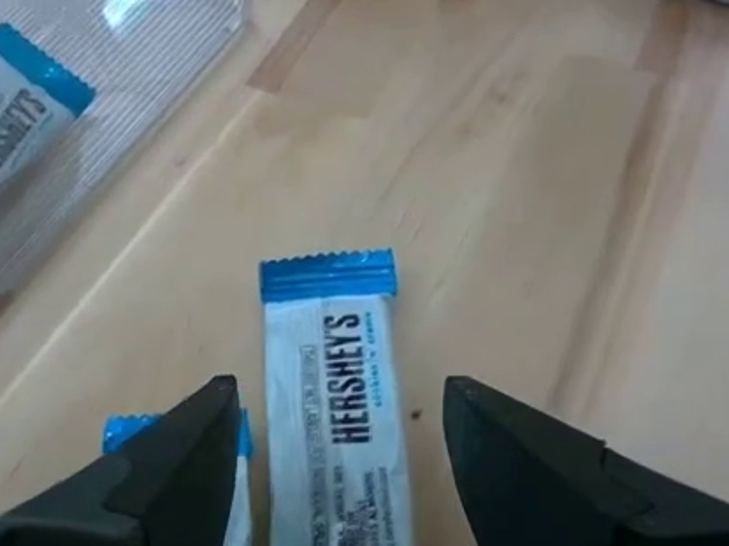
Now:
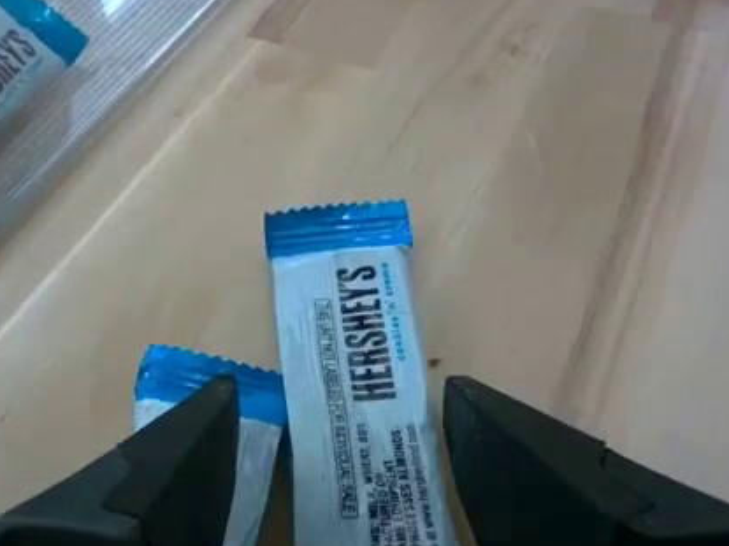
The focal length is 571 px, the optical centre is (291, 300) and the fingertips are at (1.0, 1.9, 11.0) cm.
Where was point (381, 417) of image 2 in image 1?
[357, 460]
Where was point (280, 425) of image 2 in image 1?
[262, 466]
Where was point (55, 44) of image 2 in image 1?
[64, 98]
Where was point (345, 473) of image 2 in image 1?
[319, 512]
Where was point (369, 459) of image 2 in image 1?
[343, 499]
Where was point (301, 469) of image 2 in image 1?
[279, 508]
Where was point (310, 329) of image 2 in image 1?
[295, 374]
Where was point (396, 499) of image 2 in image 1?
[364, 537]
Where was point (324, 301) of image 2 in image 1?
[309, 347]
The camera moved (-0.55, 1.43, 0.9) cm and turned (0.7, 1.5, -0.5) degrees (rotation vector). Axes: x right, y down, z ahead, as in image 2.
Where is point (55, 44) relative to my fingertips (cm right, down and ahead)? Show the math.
Same point in image 1: (64, 98)
Lens distortion: small
Corrected for the turn = (64, 98) rotated by (-0.7, -1.5, 0.5) degrees = (49, 102)
Disparity in y = 102 - 44 = 58 px
Pixels from centre = 102 - 300 = -198 px
Depth = (focal length * move down - pixels from centre * move ahead) / disparity = (571 * 1.43 - (-198) * 0.9) / 58 = (816.53 - (-178.2)) / 58 = 994.73 / 58 = 17.2 cm
Right of the camera = (x - centre x) * depth / focal length = (55 - 291) * 17.2 / 571 = -7.1 cm
Down from the camera = (y - centre y) * depth / focal length = (44 - 300) * 17.2 / 571 = -7.7 cm
From the fingertips = (right, down, depth) - fingertips = (-7.1, -7.7, 17.2) - (1.0, 1.9, 11.0) = (-8.1, -9.6, 6.2) cm
Between the fingers? no
